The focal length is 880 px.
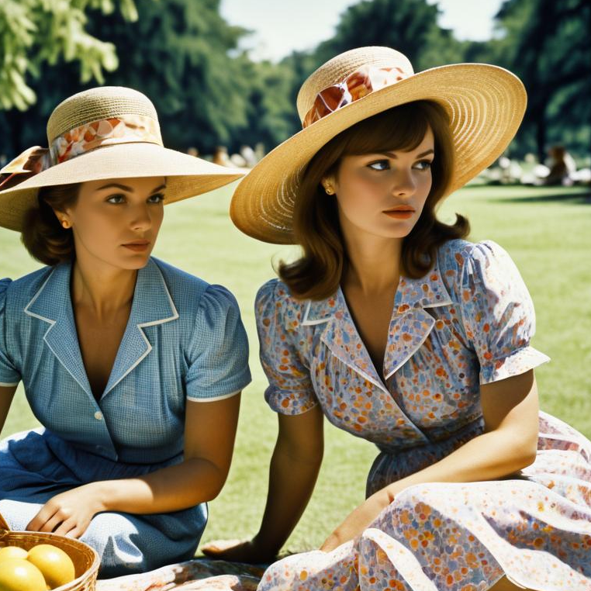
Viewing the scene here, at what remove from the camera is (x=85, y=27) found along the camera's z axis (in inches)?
1439

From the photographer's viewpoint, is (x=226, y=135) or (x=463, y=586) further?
(x=226, y=135)

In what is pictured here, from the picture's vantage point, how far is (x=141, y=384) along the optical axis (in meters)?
3.08

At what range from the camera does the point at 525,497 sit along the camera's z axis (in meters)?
2.64

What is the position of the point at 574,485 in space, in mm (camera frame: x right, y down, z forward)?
(893, 610, 2846)

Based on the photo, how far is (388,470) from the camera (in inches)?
126

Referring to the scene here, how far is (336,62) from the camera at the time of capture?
10.1 feet

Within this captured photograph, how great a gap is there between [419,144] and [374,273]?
1.61ft

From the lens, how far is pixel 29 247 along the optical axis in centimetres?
330

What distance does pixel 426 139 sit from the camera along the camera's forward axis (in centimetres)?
298

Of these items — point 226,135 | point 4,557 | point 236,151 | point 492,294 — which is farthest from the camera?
point 236,151

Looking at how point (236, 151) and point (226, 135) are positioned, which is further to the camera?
point (236, 151)

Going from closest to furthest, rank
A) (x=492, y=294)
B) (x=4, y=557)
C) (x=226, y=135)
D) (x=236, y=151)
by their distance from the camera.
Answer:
(x=4, y=557), (x=492, y=294), (x=226, y=135), (x=236, y=151)

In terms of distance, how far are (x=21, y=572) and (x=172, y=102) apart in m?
39.5

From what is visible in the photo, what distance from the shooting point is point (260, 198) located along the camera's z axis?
10.8 feet

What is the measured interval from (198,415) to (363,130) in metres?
1.12

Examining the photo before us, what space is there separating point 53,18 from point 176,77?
83.0ft

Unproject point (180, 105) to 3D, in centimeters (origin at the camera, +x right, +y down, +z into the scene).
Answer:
(-541, -890, 4123)

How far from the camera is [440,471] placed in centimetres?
275

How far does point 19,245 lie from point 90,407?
1093cm

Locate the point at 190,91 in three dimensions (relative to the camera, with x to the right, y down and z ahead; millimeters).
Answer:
(-5028, -9734, 42038)

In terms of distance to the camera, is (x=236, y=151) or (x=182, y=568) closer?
(x=182, y=568)

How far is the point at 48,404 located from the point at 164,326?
0.53 m
